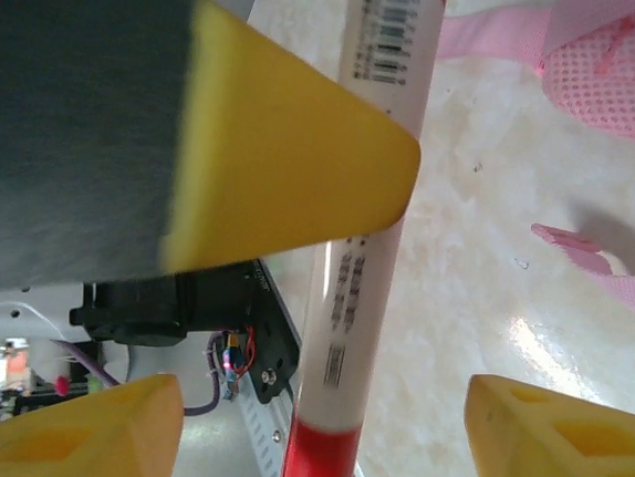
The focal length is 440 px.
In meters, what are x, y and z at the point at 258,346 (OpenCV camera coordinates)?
(-0.054, 0.099, 0.399)

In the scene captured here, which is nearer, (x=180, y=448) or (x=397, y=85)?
(x=397, y=85)

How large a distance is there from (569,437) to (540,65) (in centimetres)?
18.7

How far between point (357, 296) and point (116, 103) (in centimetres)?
5.0

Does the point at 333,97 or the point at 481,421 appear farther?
the point at 481,421

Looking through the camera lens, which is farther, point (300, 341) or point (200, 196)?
point (300, 341)

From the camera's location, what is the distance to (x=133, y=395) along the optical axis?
0.080m

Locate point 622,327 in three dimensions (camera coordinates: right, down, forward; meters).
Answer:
(0.122, 0.035, 0.171)

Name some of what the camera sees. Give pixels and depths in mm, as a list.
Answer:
- student bag (621, 61): 162 mm
- metal rail (272, 417): 384 mm
- white marker (356, 283): 79 mm
- strap (599, 256): 177 mm

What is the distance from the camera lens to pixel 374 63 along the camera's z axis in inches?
2.59

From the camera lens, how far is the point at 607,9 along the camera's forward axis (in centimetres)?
16.2

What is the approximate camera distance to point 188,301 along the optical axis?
371 millimetres

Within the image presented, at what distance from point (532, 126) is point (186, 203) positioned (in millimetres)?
201

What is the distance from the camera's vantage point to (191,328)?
37.9 centimetres

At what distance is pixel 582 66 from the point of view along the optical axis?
177mm

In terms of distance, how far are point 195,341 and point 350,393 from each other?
1.678 feet

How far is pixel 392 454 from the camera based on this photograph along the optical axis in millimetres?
267

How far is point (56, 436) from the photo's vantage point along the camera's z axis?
0.071 metres
